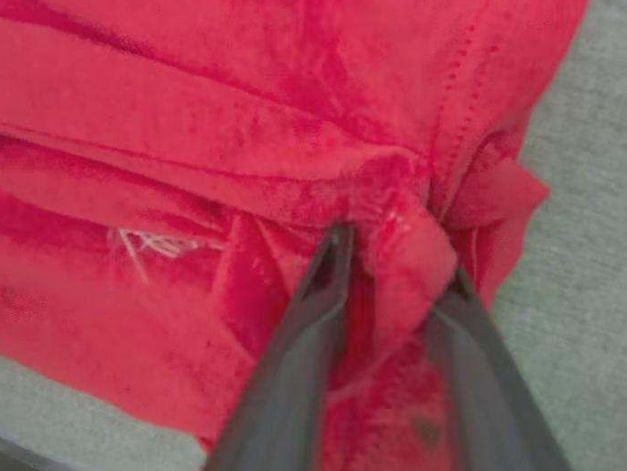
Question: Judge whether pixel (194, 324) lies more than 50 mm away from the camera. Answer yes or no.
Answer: yes

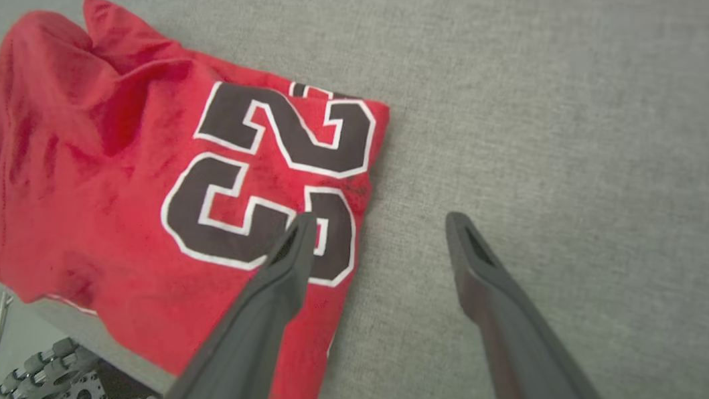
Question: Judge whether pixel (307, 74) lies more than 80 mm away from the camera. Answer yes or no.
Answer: yes

